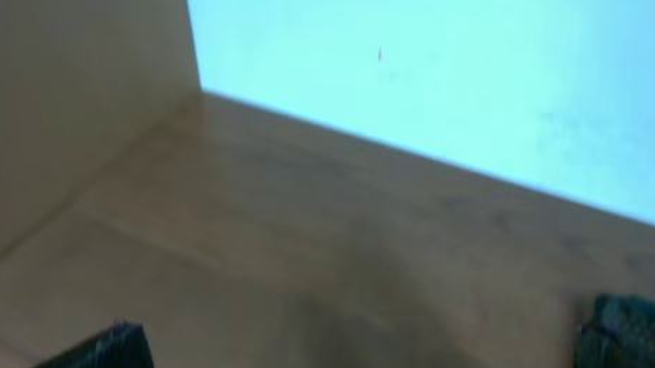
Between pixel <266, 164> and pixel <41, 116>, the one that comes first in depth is pixel <41, 116>.
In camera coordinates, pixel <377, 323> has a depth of 22.3 inches.
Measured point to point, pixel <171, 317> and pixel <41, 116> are 12.3 inches apart.
